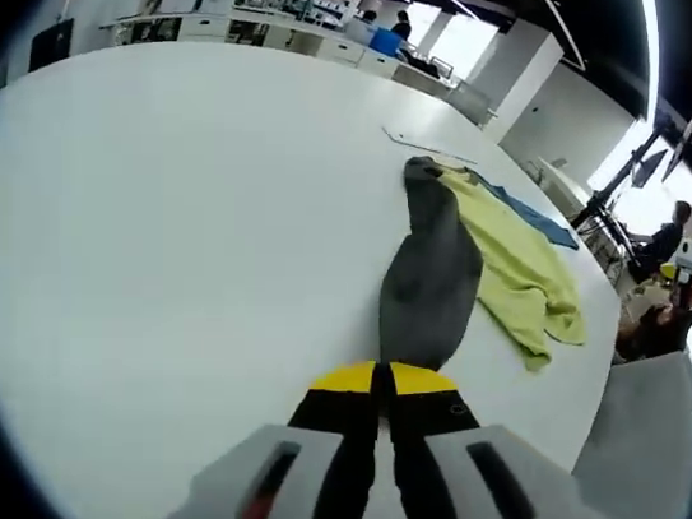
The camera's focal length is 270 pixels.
1. Between the spot at column 529, row 212 and the grey sleeve at column 428, row 279, which is at greater depth?
(A) the spot at column 529, row 212
(B) the grey sleeve at column 428, row 279
(A) the spot at column 529, row 212
2. does the camera sit more than 500 mm from the white table at column 176, row 205
(A) Yes
(B) No
(B) No
3. Identify the one closer to the camera: the spot at column 320, row 175 or the spot at column 371, row 139.
(A) the spot at column 371, row 139
(B) the spot at column 320, row 175
(B) the spot at column 320, row 175
4. whats closer to the camera the spot at column 493, row 244 or the spot at column 567, row 412
(A) the spot at column 567, row 412
(B) the spot at column 493, row 244
(A) the spot at column 567, row 412
5. How far from the camera would you say the spot at column 376, row 269 is?
(A) 478 mm
(B) 240 mm
(C) 953 mm
(D) 1900 mm
(B) 240 mm
6. 210 mm — is the spot at column 237, row 415 closer than that to the camera?
(A) Yes
(B) No
(A) Yes
7. Distance of the spot at column 320, row 175 relative to the spot at column 376, row 269?
(A) 225 mm
(B) 133 mm
(B) 133 mm
